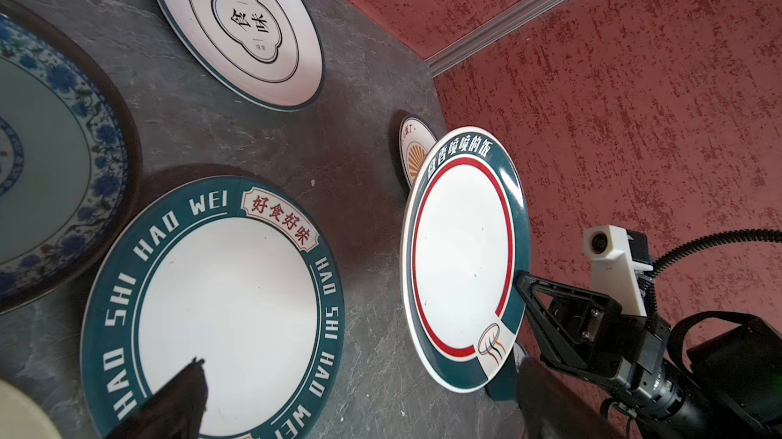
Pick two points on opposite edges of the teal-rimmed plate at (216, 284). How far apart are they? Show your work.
Actual size: about 17.7 cm
Opposite edges: (99, 270), (334, 379)
Size in pixels = sqrt((334 - 99)^2 + (379 - 270)^2) = 259 px
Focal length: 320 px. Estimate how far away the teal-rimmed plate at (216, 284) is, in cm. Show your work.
Distance = focal length * actual size / size in pixels = 320 * 17.7 / 259 = 21.9 cm
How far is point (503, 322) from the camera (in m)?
0.272
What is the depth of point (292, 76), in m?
0.331
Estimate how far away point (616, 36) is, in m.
0.591
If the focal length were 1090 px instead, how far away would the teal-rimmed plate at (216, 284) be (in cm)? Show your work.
Distance = focal length * actual size / size in pixels = 1090 * 17.7 / 259 = 74.5 cm
